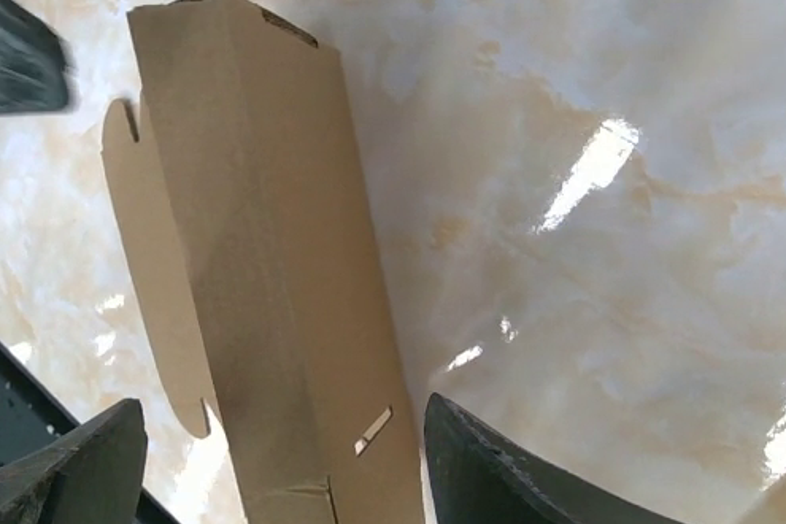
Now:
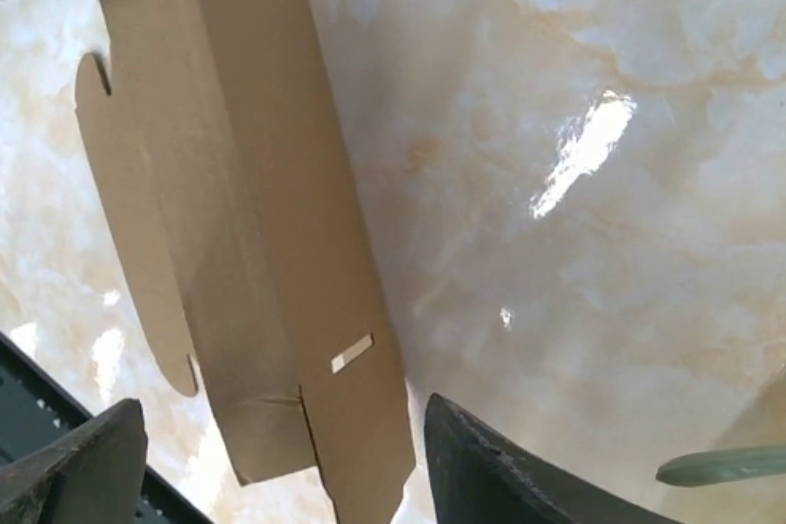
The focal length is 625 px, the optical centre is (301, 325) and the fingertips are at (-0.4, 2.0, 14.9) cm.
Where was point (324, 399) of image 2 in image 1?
[348, 482]
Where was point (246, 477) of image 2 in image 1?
out of view
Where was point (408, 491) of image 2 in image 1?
out of view
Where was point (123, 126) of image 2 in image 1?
[149, 171]
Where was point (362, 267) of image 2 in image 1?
[384, 338]
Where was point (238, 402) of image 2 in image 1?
[267, 493]
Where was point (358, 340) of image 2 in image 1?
[378, 415]
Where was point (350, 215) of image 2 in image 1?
[374, 286]
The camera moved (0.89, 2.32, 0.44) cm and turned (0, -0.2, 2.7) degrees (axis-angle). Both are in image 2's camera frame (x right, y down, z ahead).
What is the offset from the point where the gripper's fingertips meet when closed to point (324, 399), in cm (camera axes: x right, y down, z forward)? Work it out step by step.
In image 1: (348, 482)
Lens distortion: small
Without the rotation = (348, 482) rotated by (0, 0.2, -2.7) degrees = (358, 480)
Parallax in y = 480 − 399 = 81 px
Pixels from centre = 480 − 325 = 155 px
Depth = (focal length × move down − pixels from centre × move ahead) ÷ parallax = (625 × 2.32 − 155 × 0.44) ÷ 81 = (1450 − 68.2) ÷ 81 = 1381.8 ÷ 81 = 17.1 cm
Right of the camera = (x − centre x) × depth ÷ focal length = (324 − 301) × 17.1 ÷ 625 = 0.6 cm
Down from the camera = (y − centre y) × depth ÷ focal length = (399 − 325) × 17.1 ÷ 625 = 2.0 cm
From the fingertips = (right, down, depth) − fingertips = (0.6, 2.0, 17.1) − (-0.4, 2.0, 14.9) = (1.0, 0.0, 2.2) cm
Between the fingers? maybe
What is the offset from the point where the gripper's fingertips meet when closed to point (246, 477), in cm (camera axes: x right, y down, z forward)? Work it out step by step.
In image 1: out of view, so can't triangulate
Estimated depth ≈ 17.3 cm
Right of the camera = (x − centre x) × depth ÷ focal length = (246 − 301) × 17.3 ÷ 625 = -1.5 cm
Down from the camera = (y − centre y) × depth ÷ focal length = (477 − 325) × 17.3 ÷ 625 = 4.2 cm
From the fingertips = (right, down, depth) − fingertips = (-1.5, 4.2, 17.3) − (-0.4, 2.0, 14.9) = (-1.1, 2.2, 2.4) cm
Between the fingers? no
